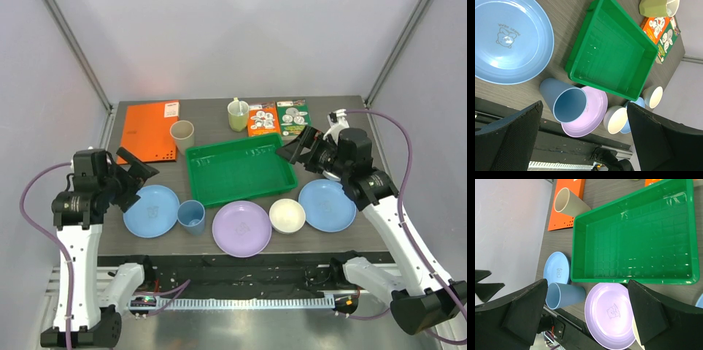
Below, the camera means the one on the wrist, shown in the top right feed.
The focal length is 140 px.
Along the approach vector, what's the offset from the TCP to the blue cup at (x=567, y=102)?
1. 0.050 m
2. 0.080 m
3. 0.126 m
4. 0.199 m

3

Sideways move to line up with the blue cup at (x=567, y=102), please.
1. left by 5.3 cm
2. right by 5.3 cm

1

